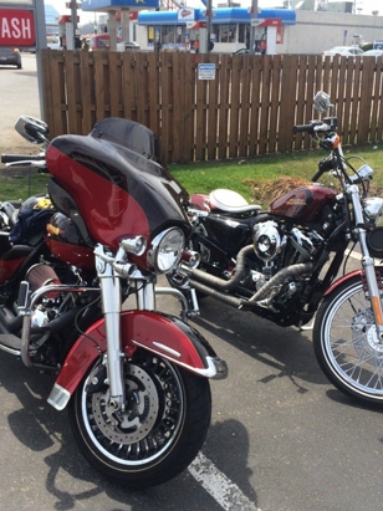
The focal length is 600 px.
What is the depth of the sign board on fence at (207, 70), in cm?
960.2
